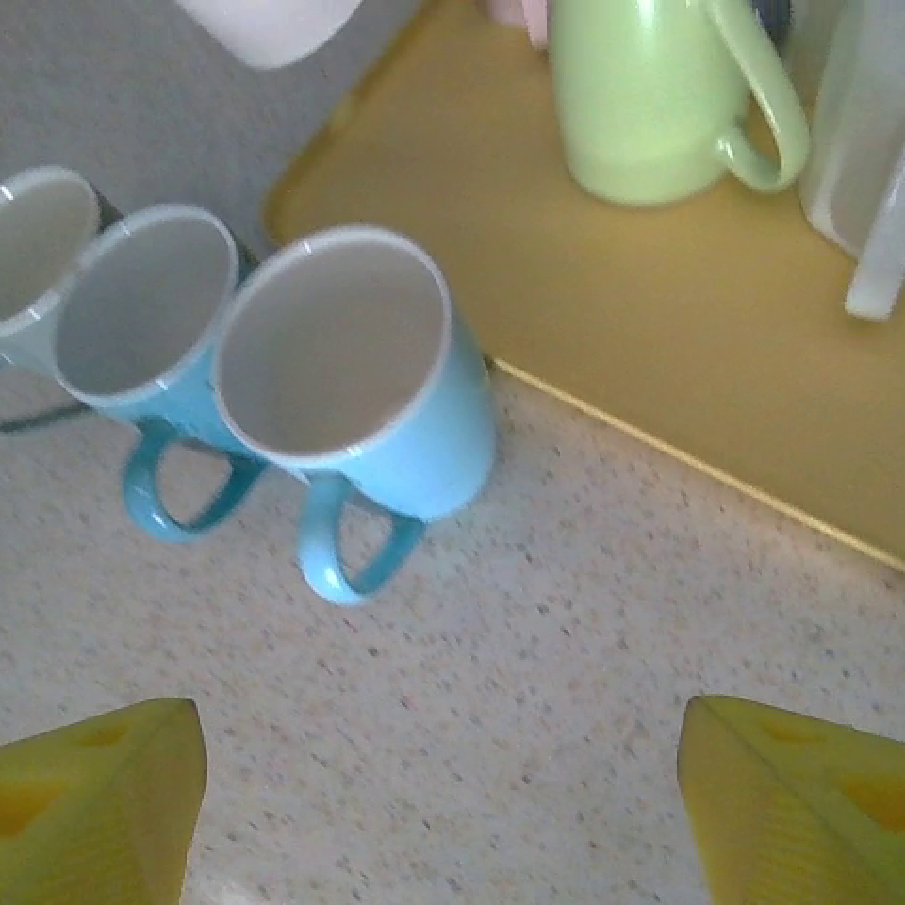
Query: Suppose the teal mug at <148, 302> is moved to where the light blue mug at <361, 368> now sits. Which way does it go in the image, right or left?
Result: right
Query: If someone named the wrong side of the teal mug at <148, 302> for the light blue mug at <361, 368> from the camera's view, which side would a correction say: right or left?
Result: right
